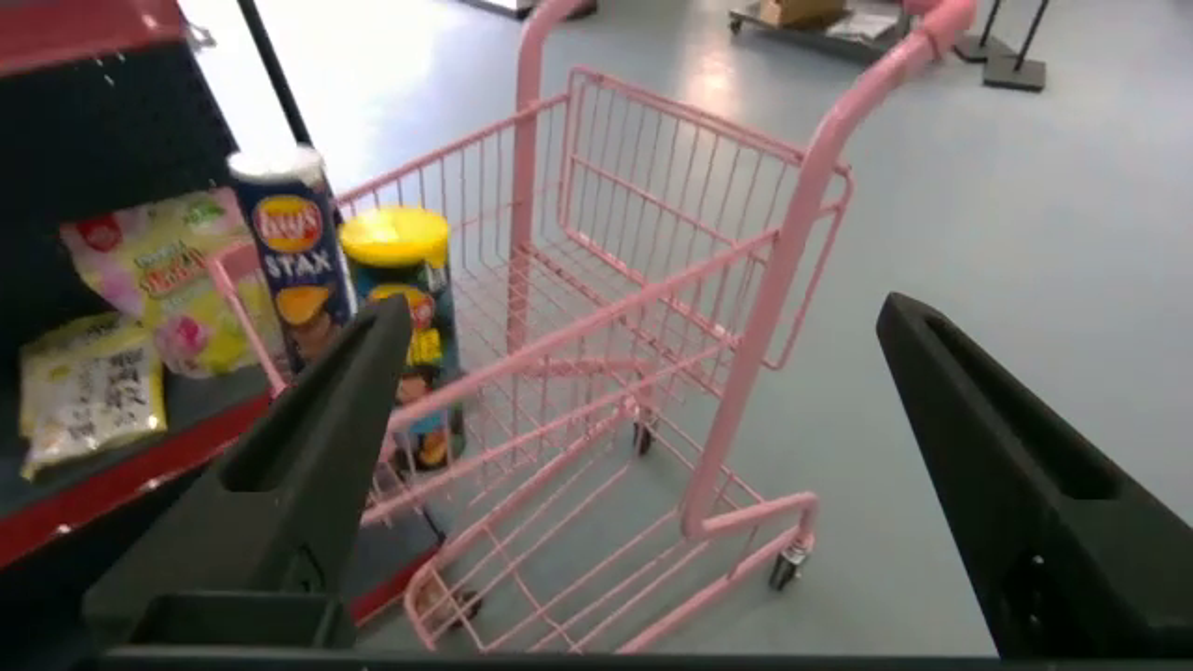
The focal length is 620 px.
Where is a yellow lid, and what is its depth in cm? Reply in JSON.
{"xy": [396, 235], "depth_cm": 38.8}
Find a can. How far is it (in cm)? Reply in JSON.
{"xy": [280, 179], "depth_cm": 47.1}
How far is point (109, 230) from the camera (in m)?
0.663
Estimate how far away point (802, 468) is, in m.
1.196
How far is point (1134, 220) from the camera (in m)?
1.797
